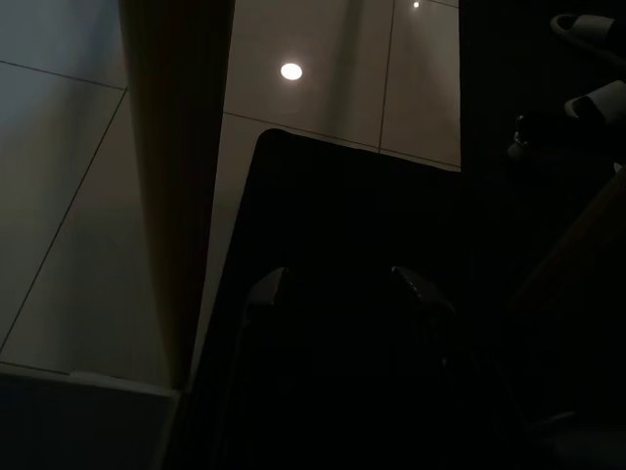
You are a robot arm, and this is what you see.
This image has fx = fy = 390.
the surface at (401, 74) observed depth (centimetres)	103.5
more distant of the surface at (298, 43) / the surface at (164, 435)	surface at (298, 43)
closer: the surface at (410, 144) or the surface at (157, 177)	surface at (157, 177)
viewer distance to the surface at (449, 104) (centimetres)	101.6
the surface at (419, 85) observed depth (centimetres)	102.8
the surface at (419, 85) to the surface at (401, 74) dist (centimetres)	5.5
range the surface at (449, 104) to the surface at (164, 435) (centimetres)	96.3
